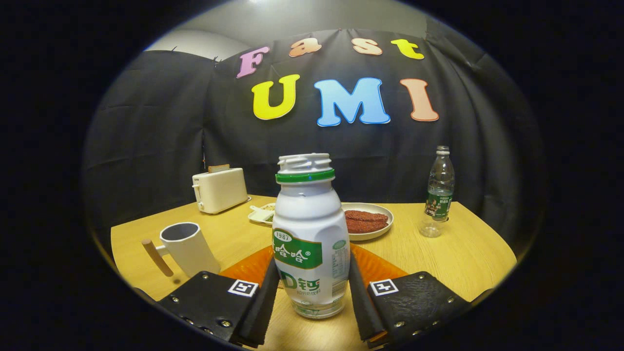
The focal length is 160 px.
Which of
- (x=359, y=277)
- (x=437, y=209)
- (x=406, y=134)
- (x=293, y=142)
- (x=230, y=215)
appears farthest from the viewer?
(x=293, y=142)

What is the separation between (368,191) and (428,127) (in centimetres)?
47.4

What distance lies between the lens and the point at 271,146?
2.682 feet

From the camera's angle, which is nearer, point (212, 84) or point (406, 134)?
point (406, 134)

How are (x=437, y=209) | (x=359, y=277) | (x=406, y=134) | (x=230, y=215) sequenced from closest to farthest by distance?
1. (x=359, y=277)
2. (x=437, y=209)
3. (x=230, y=215)
4. (x=406, y=134)

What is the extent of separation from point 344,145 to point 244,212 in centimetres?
53.7

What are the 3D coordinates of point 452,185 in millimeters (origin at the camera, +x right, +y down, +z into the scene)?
(287, 10, 244)

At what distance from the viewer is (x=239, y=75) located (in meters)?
0.796

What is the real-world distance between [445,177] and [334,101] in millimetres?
631

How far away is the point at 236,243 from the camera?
1.030 ft

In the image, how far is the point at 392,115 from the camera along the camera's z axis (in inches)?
24.23

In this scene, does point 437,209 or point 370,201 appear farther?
point 370,201

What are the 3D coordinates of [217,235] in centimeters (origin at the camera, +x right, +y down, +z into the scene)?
(-26.1, 16.3, 34.8)

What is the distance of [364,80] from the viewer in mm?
607

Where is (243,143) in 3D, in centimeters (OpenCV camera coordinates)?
(-42.8, -26.7, 86.6)

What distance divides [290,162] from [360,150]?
657 millimetres

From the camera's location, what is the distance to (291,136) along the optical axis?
0.774m

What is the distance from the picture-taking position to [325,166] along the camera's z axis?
9.8 cm

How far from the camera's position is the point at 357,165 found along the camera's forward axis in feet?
2.345

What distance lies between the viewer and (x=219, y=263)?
22.5 cm

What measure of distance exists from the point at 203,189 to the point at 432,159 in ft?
3.209

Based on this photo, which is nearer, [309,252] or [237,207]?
[309,252]

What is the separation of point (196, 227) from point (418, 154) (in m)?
0.824
